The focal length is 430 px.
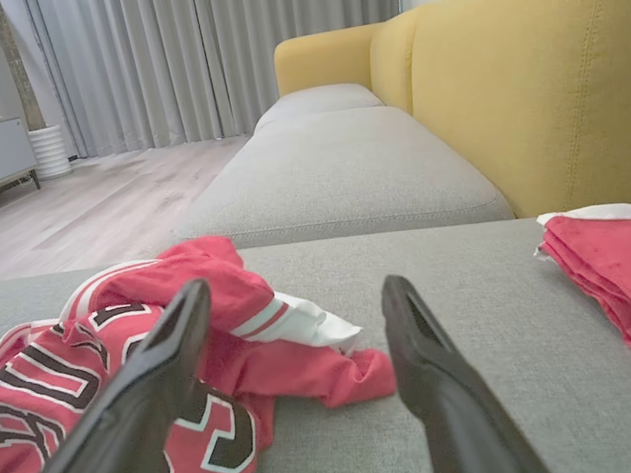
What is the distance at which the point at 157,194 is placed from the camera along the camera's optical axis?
2.288 metres

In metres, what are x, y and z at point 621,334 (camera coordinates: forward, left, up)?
(0.273, -0.192, -0.062)

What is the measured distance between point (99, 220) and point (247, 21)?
226.5cm

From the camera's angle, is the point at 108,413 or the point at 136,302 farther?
the point at 136,302

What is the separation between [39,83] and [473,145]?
381.0 cm

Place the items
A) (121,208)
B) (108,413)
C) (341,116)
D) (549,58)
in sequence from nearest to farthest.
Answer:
(108,413), (549,58), (341,116), (121,208)

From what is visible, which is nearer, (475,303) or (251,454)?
(251,454)

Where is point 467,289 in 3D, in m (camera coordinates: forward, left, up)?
(0.341, -0.120, -0.042)

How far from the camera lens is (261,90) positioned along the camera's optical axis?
363.5 cm

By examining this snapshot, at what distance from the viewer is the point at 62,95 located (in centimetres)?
363.0

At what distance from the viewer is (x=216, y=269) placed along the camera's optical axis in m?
0.206

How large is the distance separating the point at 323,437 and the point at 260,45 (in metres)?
3.713

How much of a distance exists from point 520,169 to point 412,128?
1.582 feet

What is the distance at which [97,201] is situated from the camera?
231.9cm

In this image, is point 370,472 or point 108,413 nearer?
point 108,413

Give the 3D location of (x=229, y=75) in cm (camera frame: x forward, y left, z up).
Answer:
(359.5, 72.0, 134.5)

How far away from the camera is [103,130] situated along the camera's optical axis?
3.735 m

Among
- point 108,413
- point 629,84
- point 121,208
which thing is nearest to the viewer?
point 108,413

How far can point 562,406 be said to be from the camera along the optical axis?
0.754 ft

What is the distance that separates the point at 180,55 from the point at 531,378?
3.851 meters

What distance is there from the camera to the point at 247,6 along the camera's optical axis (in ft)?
11.200

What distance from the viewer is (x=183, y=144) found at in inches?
146.35

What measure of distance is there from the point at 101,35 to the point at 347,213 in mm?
3727
